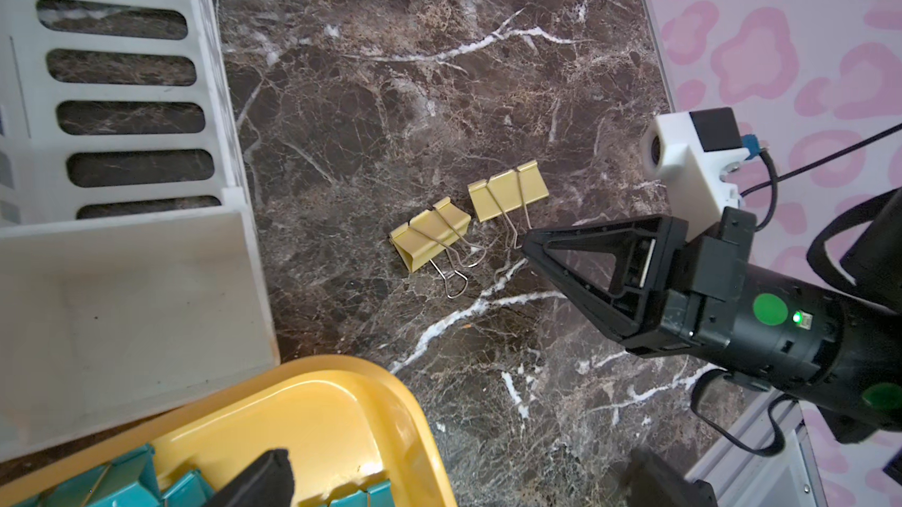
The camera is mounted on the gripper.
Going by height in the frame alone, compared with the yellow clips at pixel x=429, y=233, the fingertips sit lower.
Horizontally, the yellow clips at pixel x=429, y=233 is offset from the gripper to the left.
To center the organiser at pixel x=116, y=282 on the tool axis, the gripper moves 0.162 meters to the left and 0.007 meters up.
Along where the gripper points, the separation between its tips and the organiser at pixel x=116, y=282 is 0.086 meters.
